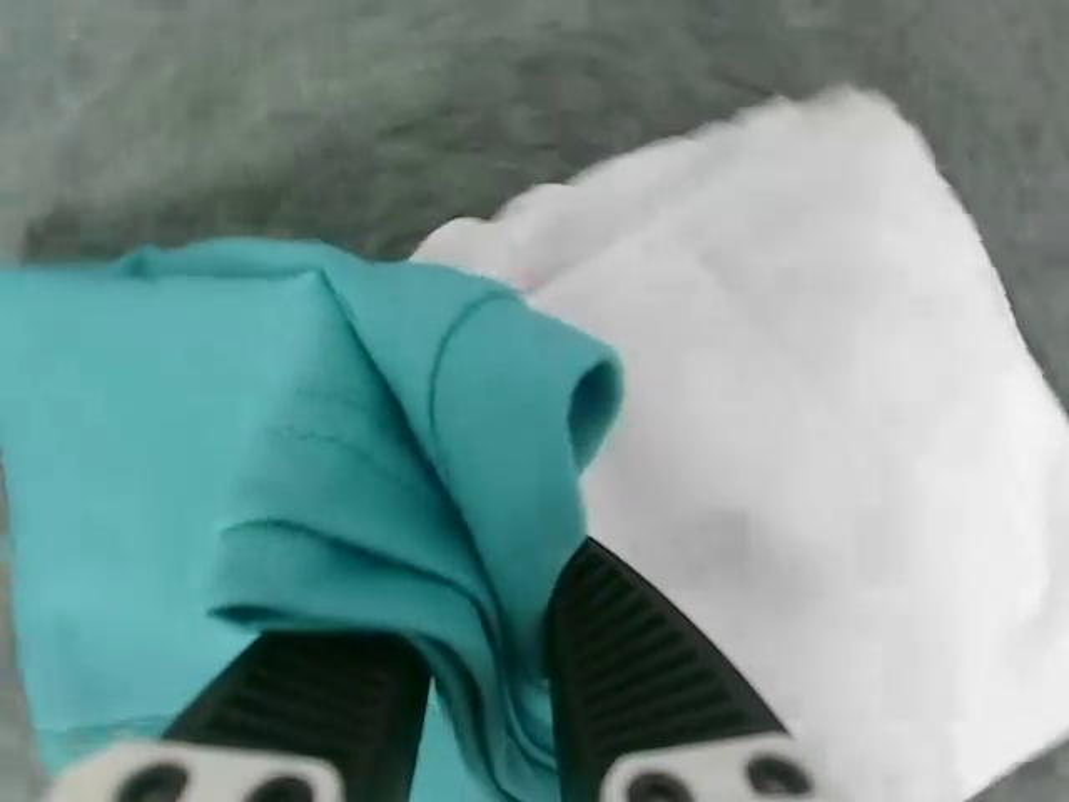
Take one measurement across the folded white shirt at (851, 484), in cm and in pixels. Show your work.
Actual size ≈ 17.6 cm
Edge pixels: (639, 148), (1024, 758)
Size in pixels = √((1024 - 639)² + (758 - 148)²) = 721 px
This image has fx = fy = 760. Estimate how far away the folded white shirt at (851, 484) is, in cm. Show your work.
Depth = focal length × actual size / size in pixels = 760 × 17.6 / 721 = 18.6 cm
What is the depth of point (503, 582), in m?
0.112
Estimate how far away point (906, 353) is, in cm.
17.5
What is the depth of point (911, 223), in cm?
17.2
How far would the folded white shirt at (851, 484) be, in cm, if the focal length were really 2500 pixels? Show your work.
Depth = focal length × actual size / size in pixels = 2500 × 17.6 / 721 = 61.0 cm
